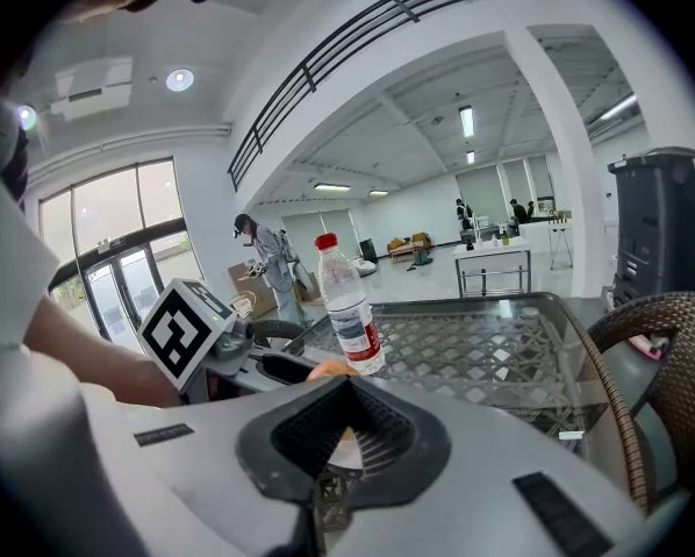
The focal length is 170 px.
Depth estimate for the surface at (226, 362), please. Use metres. Just the number. Answer: 0.12
The surface at (458, 164) is how far from the camera, in metres? Just the number. Answer: 4.38
Depth estimate for the surface at (260, 216), please. Use metres. Just the number. Answer: 4.08
